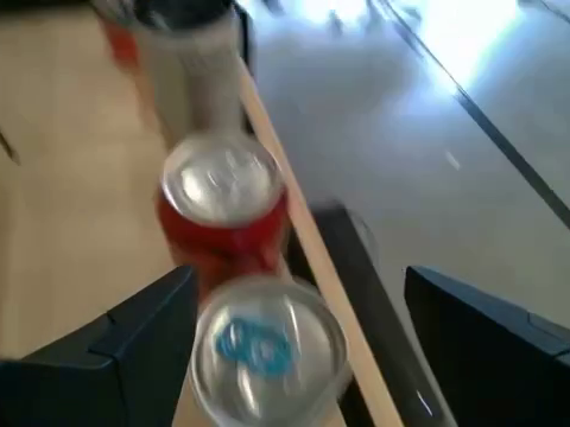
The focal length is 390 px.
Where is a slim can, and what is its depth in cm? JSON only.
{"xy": [270, 369], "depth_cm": 12.3}
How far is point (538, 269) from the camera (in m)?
1.35
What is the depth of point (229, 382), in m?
0.12
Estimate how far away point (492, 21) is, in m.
2.28
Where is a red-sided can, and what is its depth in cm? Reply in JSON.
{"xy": [222, 201], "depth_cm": 17.2}
